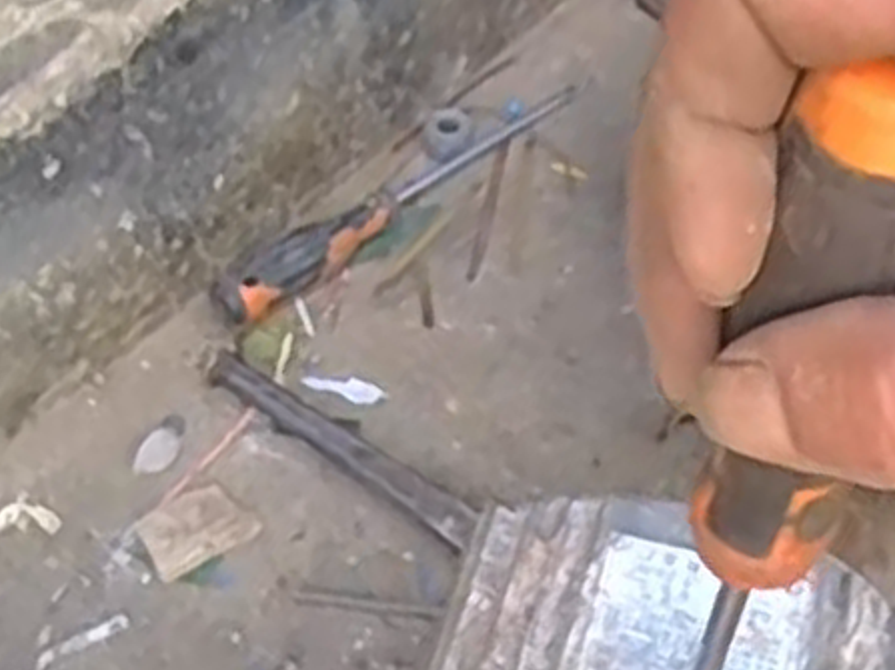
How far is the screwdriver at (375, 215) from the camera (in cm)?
72.9
